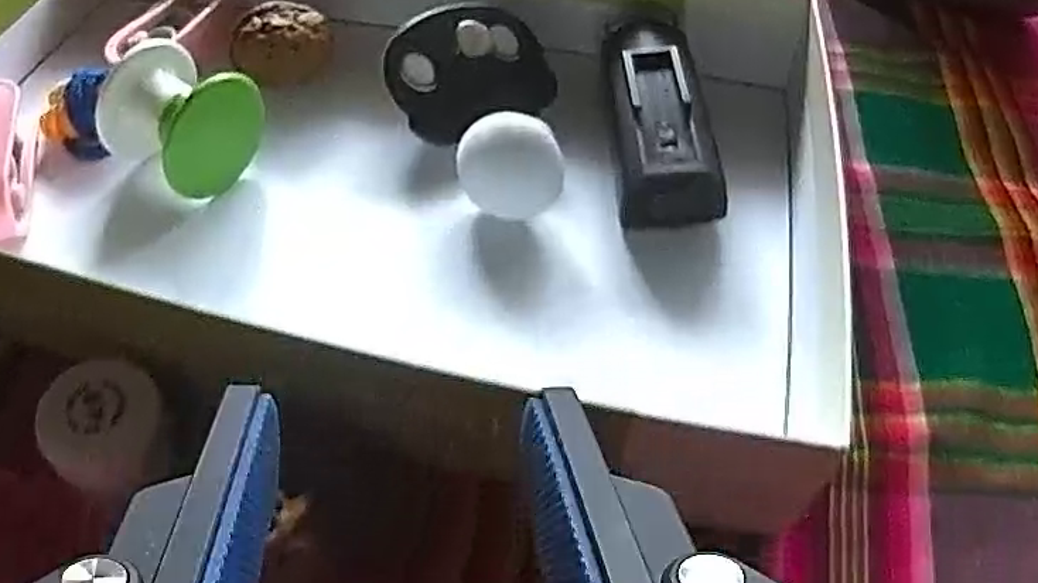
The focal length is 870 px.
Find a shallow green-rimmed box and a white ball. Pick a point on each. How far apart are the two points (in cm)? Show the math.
Shallow green-rimmed box: pixel (345, 275), depth ~ 20.2 cm
White ball: pixel (511, 160), depth ~ 19.9 cm
Difference across the image ~ 4.6 cm
Depth difference = 20.2 - 19.9 = 0.3 cm
Distance = sqrt(difference across the image**2 + depth difference**2) = sqrt(4.6**2 + 0.3**2) = 4.6 cm
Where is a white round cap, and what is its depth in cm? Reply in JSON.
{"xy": [102, 442], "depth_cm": 15.4}
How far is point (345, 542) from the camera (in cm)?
15.5
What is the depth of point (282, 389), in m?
0.161
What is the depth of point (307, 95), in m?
0.250
